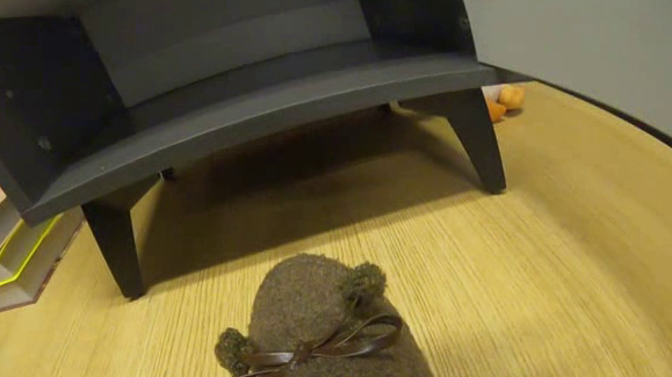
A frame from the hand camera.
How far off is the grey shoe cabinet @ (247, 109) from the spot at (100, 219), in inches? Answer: About 5.4 in apart.
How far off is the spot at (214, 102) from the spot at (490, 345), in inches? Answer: About 10.2 in apart.
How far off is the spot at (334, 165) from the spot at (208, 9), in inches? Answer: About 10.5 in apart.
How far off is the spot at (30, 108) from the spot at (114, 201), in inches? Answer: About 4.5 in apart.
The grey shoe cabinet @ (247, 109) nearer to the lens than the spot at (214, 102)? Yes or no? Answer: Yes
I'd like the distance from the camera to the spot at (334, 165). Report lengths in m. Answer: 0.383 m or so.
